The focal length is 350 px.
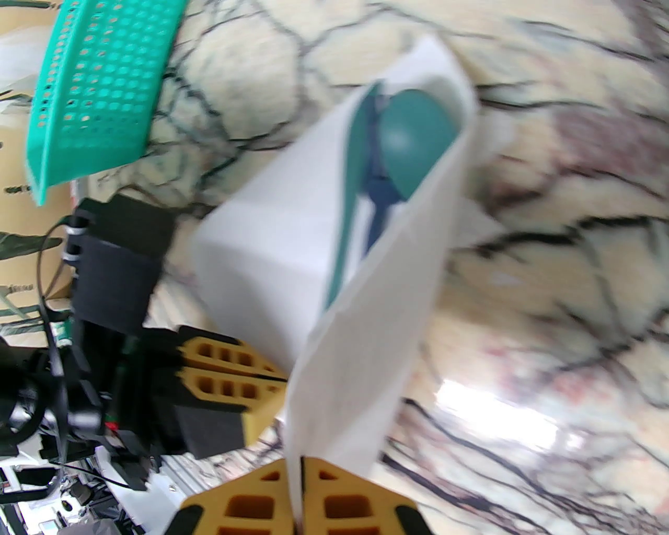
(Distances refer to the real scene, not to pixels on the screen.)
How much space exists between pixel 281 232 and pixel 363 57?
0.333 feet

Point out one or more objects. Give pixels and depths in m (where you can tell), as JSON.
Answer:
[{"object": "green spoon bowl", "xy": [413, 137], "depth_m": 0.122}, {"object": "napkin", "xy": [366, 339]}]

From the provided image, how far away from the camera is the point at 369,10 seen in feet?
0.446

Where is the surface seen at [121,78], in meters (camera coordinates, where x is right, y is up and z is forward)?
(-0.147, 0.157, 0.223)

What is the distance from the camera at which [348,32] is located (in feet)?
0.480

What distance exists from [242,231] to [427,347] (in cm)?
12.5

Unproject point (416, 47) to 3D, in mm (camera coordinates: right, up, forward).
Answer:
(51, 99, 125)

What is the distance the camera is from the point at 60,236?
54.8 cm

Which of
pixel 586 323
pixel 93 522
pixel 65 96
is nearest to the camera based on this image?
pixel 586 323

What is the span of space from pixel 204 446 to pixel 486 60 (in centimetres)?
22.8

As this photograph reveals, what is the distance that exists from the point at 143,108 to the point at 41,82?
0.241 meters

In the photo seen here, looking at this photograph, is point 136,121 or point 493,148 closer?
point 493,148

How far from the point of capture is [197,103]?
230 millimetres

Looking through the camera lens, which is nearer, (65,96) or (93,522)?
(65,96)

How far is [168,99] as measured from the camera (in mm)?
258

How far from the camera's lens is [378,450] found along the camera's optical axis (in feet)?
0.523

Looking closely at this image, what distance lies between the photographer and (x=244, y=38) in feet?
0.633

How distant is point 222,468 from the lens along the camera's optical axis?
0.883 feet
